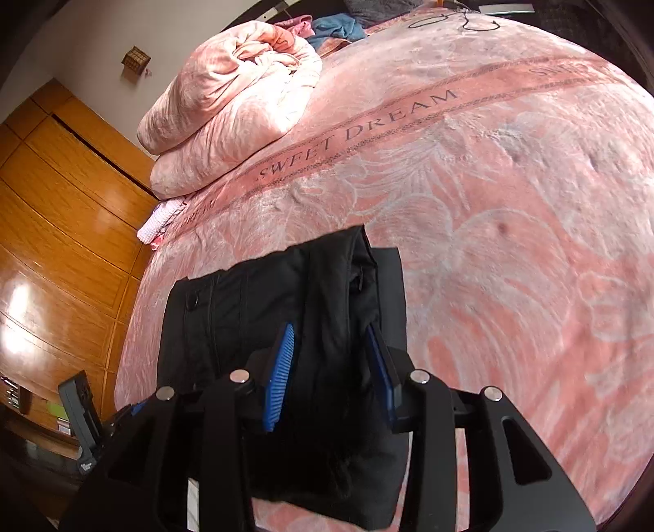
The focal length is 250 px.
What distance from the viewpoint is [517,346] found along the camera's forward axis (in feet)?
0.444

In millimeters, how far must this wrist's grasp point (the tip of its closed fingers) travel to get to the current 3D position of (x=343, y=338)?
14

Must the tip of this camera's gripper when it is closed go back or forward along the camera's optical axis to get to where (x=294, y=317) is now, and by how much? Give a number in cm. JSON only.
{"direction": "forward", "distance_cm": 3.4}

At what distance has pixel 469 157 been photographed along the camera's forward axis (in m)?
0.228

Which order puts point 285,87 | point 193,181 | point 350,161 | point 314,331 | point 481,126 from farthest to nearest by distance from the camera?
point 193,181 → point 285,87 → point 350,161 → point 481,126 → point 314,331

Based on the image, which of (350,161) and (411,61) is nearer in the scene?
(350,161)

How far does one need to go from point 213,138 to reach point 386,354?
697 millimetres

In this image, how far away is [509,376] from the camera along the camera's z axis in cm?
13.0

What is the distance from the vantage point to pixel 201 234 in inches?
21.43

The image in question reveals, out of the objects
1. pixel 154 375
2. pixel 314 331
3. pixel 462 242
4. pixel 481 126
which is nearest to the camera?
pixel 314 331

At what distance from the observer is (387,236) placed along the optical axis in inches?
9.74

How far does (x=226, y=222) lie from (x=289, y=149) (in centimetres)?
20.1

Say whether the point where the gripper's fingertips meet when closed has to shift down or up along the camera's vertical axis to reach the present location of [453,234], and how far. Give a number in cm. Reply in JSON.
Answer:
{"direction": "up", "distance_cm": 6.7}

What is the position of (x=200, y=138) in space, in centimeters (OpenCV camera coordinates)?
(-36.9, -37.2, 58.3)

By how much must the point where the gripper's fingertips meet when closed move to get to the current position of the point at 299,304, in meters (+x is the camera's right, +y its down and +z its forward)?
(-0.021, -0.013, 0.037)

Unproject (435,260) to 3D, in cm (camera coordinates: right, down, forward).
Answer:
(9.2, -0.8, 20.6)

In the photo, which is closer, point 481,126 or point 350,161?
point 481,126

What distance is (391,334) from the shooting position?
0.162 meters

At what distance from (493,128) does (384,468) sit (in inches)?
13.88

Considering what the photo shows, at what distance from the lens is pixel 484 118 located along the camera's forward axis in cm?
23.6

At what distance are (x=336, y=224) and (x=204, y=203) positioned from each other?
529 millimetres

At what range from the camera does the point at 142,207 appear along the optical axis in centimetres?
170.5

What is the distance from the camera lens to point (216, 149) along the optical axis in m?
0.582

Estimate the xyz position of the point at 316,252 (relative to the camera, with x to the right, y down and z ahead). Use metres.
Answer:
(-0.009, -0.011, 0.172)

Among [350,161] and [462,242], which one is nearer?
[462,242]

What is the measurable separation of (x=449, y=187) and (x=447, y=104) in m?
0.177

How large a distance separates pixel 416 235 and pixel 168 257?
27.24 inches
